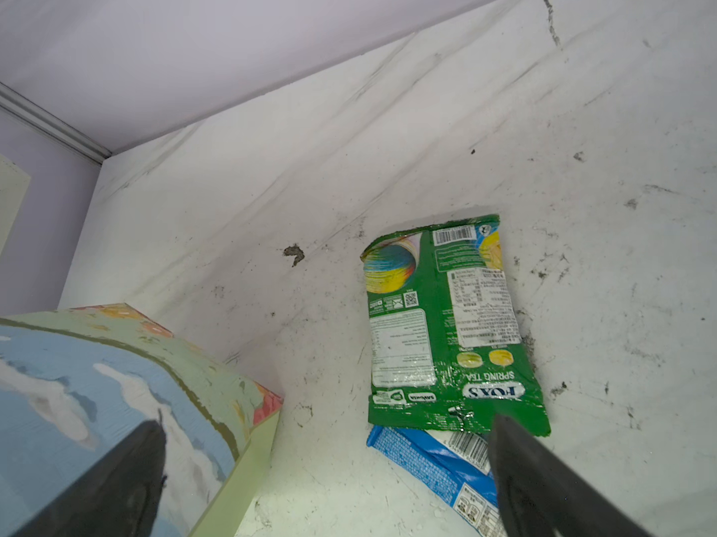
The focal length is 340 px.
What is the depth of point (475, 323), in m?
0.269
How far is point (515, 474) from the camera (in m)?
0.081
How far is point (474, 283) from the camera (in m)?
0.279
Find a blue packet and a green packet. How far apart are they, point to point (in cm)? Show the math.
Blue packet: at (445, 457), depth ≈ 26.4 cm
Green packet: at (452, 373), depth ≈ 26.8 cm
Offset across the image ≈ 6.0 cm
Depth offset = 26.8 - 26.4 = 0.4 cm
Straight-line distance = √(offset across the image² + depth offset²) = √(6.0² + 0.4²) = 6.0 cm
